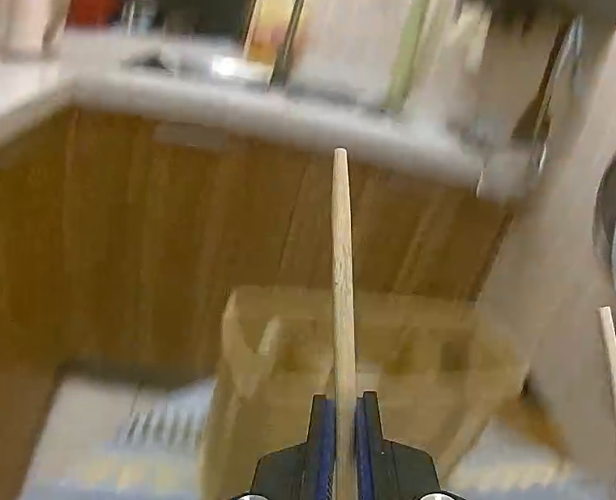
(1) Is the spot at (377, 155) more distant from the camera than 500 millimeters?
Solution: yes
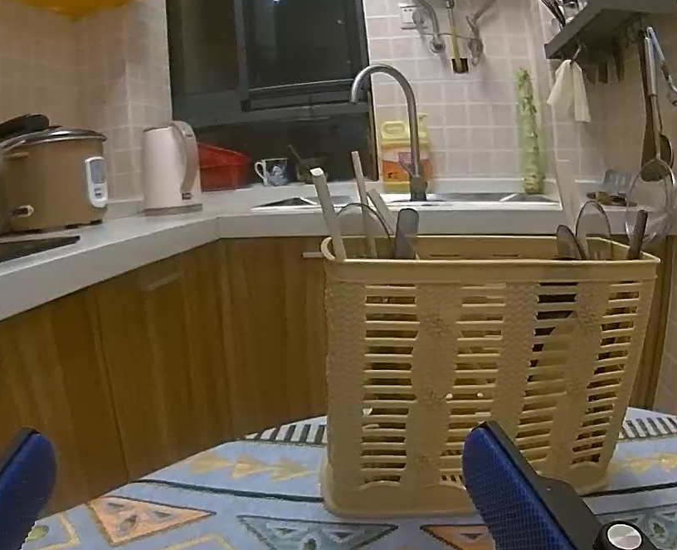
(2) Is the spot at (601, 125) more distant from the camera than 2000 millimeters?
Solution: no
